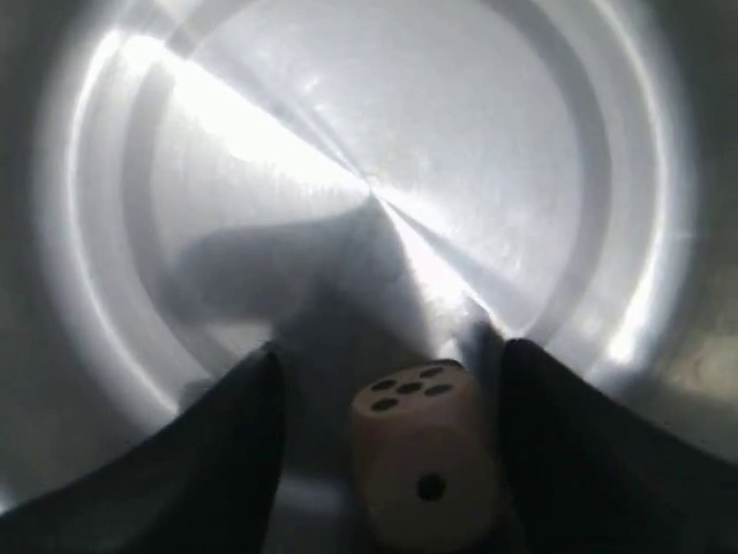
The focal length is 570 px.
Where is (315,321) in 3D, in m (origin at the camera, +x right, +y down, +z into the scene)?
(-0.013, 0.016, 0.135)

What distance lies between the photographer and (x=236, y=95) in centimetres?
13.3

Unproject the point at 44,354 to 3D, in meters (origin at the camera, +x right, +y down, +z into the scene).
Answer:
(-0.069, 0.021, 0.122)

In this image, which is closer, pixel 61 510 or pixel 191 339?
pixel 61 510

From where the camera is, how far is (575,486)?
0.261 feet

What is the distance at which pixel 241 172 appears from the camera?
0.439 ft

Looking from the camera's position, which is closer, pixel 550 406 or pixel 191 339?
pixel 550 406

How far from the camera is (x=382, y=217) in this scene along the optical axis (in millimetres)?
135

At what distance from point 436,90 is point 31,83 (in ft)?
0.293

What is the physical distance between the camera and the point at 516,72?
0.442 feet

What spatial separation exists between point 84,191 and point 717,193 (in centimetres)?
14.1

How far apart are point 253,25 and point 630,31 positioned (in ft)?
0.283

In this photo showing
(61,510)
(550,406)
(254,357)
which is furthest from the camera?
(254,357)

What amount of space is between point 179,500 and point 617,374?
105mm

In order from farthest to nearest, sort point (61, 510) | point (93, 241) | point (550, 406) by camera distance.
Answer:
point (93, 241)
point (550, 406)
point (61, 510)

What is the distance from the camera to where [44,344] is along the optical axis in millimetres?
123

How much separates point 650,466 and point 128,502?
0.060 m

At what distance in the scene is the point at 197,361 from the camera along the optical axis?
0.134 meters

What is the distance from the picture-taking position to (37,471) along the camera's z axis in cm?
10.5

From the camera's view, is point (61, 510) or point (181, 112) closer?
point (61, 510)

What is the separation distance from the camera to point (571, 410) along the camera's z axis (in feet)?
0.280

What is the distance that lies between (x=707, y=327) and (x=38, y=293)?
14.5cm

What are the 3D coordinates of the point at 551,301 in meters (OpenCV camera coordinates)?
(0.044, 0.011, 0.136)
